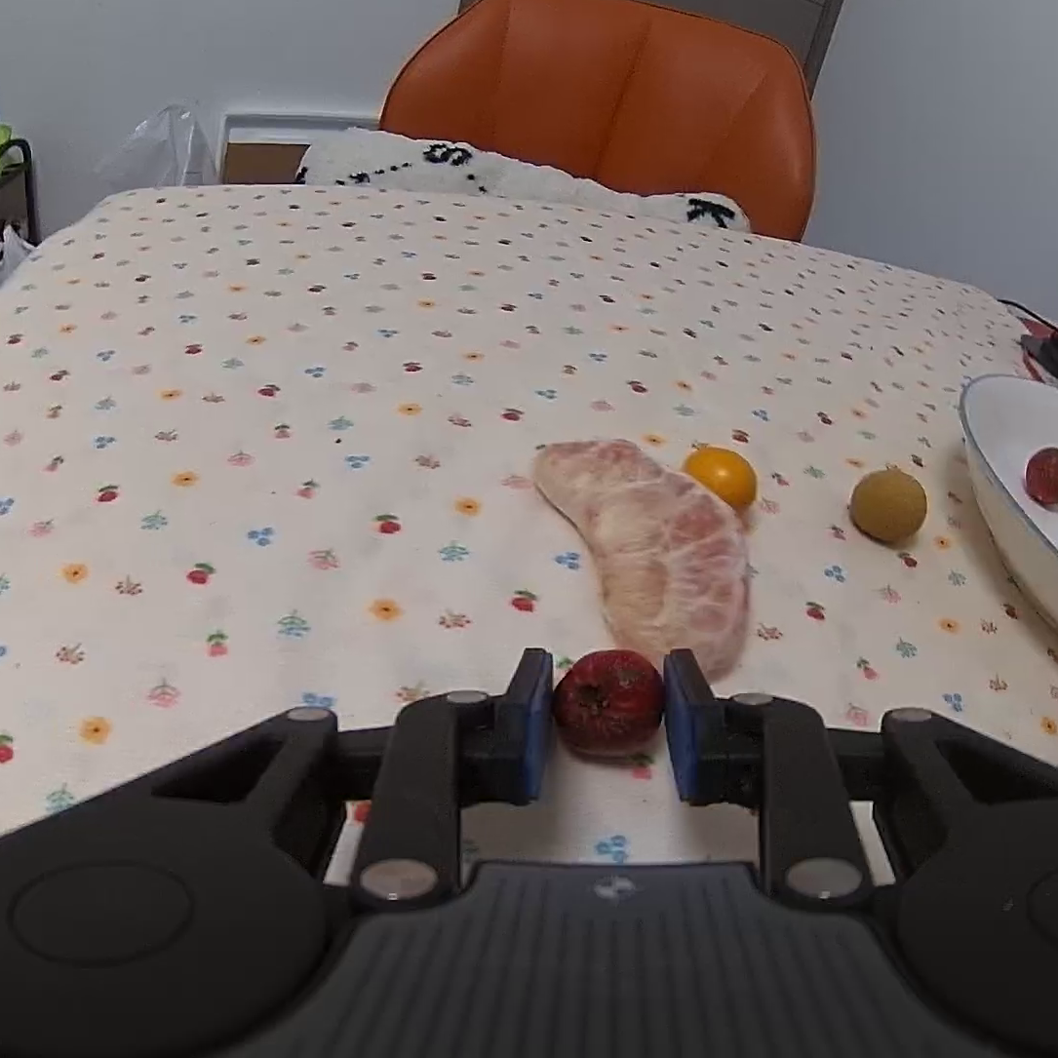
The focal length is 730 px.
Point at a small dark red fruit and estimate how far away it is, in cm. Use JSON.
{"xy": [610, 694], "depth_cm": 14.2}
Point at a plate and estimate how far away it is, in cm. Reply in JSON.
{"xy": [1011, 417], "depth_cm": 31.0}
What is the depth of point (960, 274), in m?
1.20
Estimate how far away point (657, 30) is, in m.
0.71
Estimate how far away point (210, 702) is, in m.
0.14
